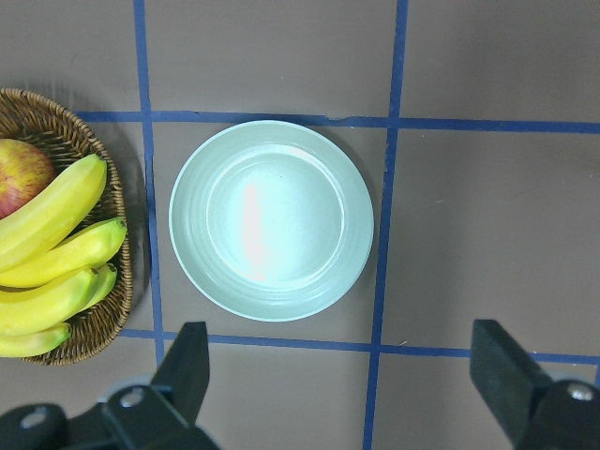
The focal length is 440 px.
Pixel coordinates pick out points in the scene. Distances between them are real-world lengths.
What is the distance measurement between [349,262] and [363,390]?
0.517 feet

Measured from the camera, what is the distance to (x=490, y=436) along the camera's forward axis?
491 millimetres

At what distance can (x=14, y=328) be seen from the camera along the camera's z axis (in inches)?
15.72

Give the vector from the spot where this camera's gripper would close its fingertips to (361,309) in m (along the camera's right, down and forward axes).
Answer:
(0.045, 0.052, 0.304)

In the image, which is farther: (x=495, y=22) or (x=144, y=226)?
(x=144, y=226)

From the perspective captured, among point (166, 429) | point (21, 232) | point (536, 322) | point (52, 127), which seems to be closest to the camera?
point (166, 429)

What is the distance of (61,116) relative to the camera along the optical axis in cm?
40.1

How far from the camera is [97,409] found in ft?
0.34

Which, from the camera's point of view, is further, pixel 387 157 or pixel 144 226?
pixel 144 226

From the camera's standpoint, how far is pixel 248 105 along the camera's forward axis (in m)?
0.42

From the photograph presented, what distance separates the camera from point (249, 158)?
421 millimetres

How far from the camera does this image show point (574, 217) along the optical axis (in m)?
0.42

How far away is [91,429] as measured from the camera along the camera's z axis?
9.7 centimetres

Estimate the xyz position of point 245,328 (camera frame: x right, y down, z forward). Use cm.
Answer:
(-6.8, 11.4, 47.7)

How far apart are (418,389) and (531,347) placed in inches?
4.98

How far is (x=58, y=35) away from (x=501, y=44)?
410 mm

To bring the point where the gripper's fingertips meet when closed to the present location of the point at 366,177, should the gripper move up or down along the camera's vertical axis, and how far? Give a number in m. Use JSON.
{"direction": "up", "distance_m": 0.084}

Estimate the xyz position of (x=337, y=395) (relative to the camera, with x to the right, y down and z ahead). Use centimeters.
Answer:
(3.3, 19.2, 49.0)

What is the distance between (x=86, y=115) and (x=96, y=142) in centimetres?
5.3

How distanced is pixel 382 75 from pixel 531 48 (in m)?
0.13

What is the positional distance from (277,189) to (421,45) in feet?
0.61

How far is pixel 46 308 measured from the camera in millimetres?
396

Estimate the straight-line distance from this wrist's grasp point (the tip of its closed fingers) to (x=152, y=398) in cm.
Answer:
7.6

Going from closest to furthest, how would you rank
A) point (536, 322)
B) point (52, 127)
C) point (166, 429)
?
1. point (166, 429)
2. point (52, 127)
3. point (536, 322)

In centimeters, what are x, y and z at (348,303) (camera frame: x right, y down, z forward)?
(4.3, 8.4, 46.2)

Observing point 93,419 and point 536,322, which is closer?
point 93,419

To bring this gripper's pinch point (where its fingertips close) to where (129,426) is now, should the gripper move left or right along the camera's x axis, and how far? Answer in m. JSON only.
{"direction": "left", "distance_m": 0.048}
